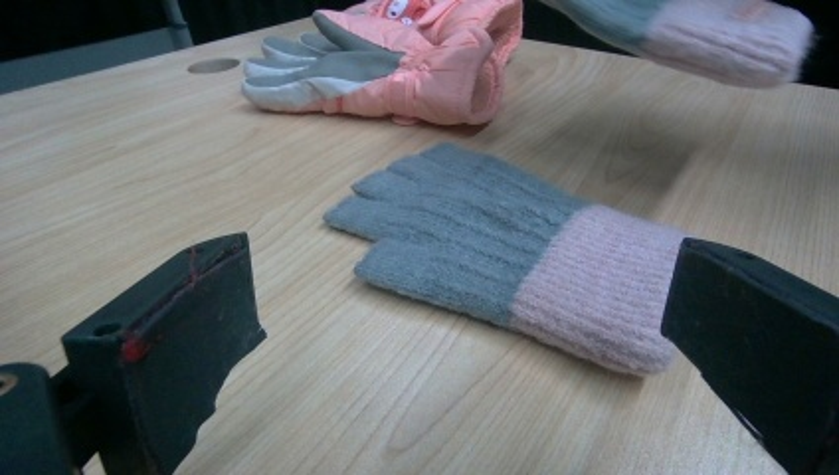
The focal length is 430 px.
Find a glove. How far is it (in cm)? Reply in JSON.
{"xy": [371, 74], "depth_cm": 29.7}
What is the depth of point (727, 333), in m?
0.077
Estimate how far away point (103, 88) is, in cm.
38.3
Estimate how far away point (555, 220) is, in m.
0.191
